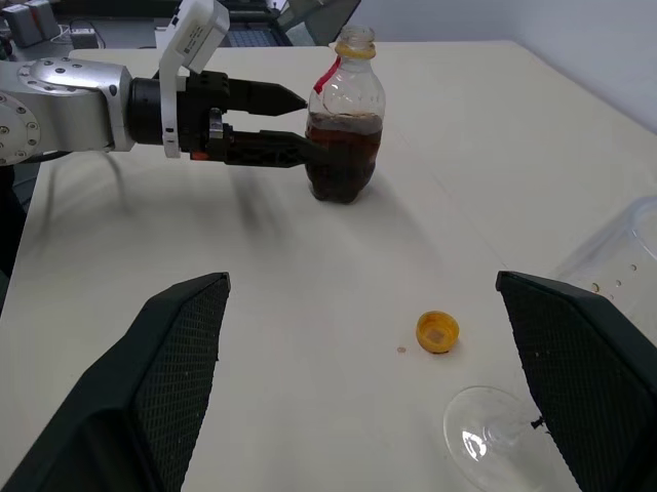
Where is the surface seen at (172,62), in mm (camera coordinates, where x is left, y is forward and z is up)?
(104, 266, 126)

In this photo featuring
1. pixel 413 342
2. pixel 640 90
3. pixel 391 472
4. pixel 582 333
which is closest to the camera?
pixel 582 333

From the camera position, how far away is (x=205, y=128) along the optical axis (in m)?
0.30

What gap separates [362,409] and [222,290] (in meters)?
0.19

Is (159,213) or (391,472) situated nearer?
(391,472)

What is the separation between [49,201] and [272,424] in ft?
0.93

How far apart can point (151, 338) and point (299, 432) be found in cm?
19.7

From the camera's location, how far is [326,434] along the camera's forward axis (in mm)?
240

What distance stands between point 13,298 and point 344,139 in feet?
0.90

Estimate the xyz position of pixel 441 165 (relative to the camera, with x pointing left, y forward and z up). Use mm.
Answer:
(-128, 451, 93)

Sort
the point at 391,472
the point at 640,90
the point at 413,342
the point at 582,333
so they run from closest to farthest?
the point at 582,333, the point at 391,472, the point at 413,342, the point at 640,90

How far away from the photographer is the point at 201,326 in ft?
0.27

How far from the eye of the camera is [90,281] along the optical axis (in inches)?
11.75

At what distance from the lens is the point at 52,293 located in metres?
0.29

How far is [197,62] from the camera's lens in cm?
27.3

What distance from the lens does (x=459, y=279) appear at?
0.34 m

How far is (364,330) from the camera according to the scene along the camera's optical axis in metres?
0.29

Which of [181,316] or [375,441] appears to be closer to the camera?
[181,316]

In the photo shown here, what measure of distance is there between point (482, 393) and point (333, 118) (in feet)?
0.76

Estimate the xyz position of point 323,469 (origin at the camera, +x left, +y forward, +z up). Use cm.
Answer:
(0.3, 22.7, -12.6)

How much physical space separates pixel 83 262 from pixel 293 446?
0.701 ft

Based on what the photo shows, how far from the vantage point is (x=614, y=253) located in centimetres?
13.5

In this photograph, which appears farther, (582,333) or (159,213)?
(159,213)
